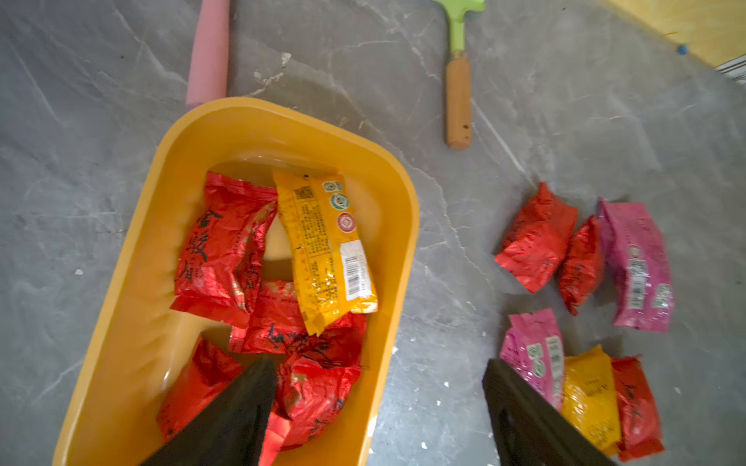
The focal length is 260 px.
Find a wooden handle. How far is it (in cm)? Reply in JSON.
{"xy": [457, 72], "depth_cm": 25.2}
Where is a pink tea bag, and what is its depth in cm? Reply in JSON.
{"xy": [633, 243], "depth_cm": 28.4}
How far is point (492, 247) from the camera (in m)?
0.276
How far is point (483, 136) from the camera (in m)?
0.278
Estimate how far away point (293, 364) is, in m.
0.163
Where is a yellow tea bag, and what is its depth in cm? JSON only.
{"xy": [335, 290], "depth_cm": 18.0}
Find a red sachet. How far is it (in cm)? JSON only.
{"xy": [537, 237], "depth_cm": 25.4}
